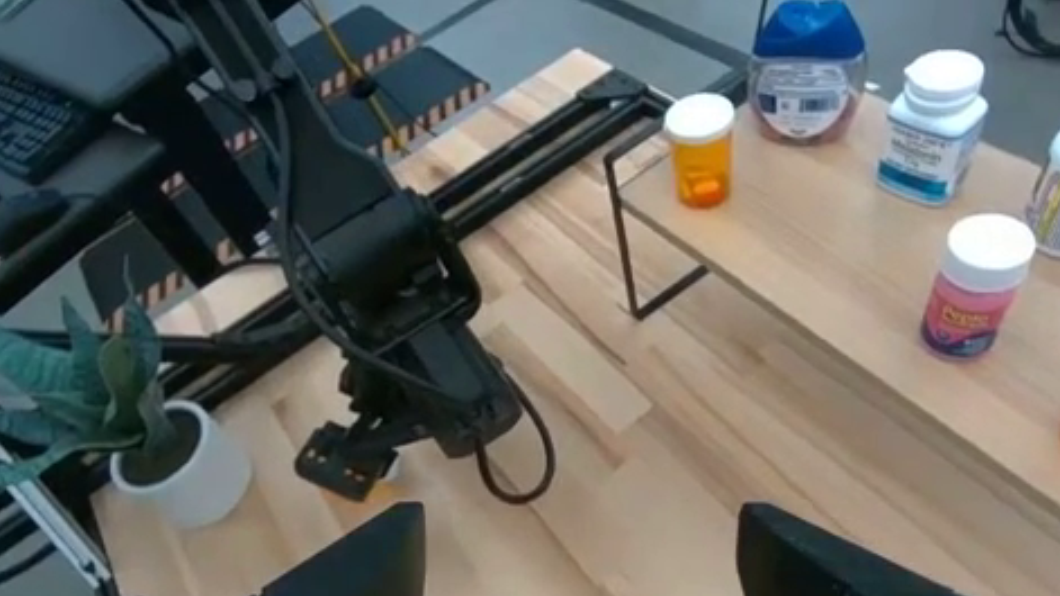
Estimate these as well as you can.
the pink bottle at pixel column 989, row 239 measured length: 82 mm
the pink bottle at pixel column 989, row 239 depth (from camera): 359 mm
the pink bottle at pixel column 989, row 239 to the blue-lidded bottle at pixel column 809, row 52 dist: 195 mm
